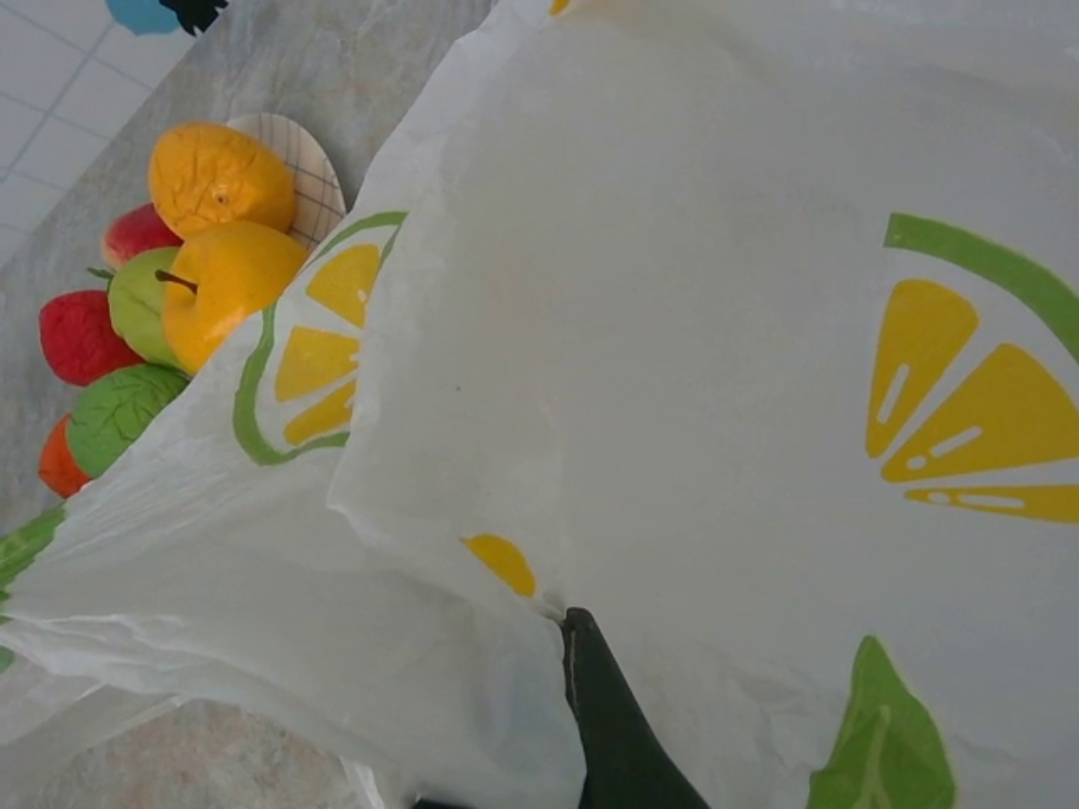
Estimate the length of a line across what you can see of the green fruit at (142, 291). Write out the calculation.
True size ≈ 5.5 cm
Opposite edges: (142, 253), (143, 358)
Size in pixels = √((143 − 142)² + (358 − 253)²) = 105 px
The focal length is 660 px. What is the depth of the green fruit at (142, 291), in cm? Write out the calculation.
Depth = focal length × true size ÷ size in pixels = 660 × 5.5 ÷ 105 = 34.6 cm
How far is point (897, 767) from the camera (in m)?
0.181
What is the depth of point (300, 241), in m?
0.362
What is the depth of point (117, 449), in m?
0.330
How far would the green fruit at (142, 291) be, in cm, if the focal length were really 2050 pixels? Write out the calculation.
Depth = focal length × true size ÷ size in pixels = 2050 × 5.5 ÷ 105 = 107.4 cm
